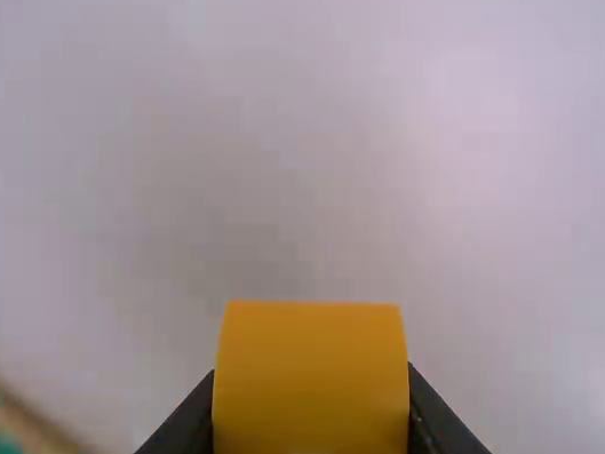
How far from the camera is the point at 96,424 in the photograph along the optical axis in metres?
0.184

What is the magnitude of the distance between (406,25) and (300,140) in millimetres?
49

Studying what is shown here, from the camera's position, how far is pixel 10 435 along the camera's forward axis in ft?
0.576

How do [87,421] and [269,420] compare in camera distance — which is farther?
[87,421]

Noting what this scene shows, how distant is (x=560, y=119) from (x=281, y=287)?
107mm

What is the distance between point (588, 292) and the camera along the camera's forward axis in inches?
5.85

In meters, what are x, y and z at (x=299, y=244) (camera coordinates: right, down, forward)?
(-0.001, 0.006, 0.157)

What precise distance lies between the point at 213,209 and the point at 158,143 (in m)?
0.030

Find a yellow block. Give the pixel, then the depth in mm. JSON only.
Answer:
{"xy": [310, 372], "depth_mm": 78}

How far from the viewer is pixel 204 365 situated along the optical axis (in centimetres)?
17.2

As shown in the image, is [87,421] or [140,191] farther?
[87,421]

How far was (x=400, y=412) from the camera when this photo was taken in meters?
0.073

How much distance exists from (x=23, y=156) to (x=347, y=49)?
0.122m

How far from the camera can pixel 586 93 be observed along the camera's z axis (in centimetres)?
13.6

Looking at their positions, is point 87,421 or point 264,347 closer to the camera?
point 264,347

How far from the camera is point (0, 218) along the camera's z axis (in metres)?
0.169

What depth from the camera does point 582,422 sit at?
0.520ft

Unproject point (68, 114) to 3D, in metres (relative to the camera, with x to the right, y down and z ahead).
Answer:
(-0.083, -0.040, 0.158)
